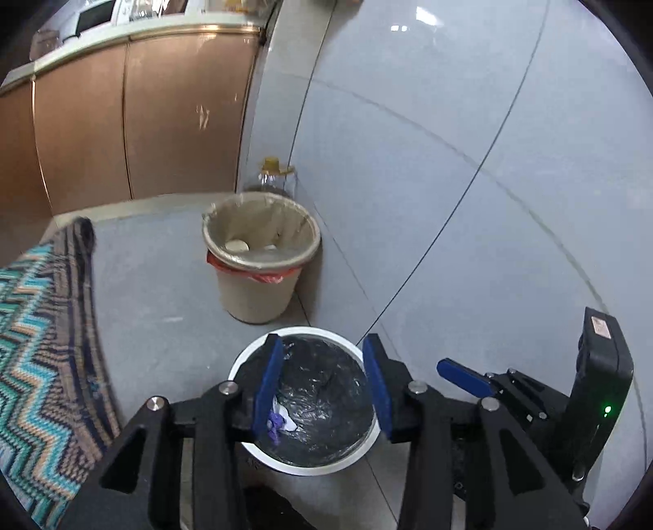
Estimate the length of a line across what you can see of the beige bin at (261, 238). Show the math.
Real span ≈ 24.5 cm
Edge pixels: (216, 269), (320, 236)
Span in pixels = √((320 - 216)² + (269 - 236)²) = 109 px
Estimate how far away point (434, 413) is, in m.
0.061
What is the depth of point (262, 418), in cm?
7.2
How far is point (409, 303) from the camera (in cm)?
36.0
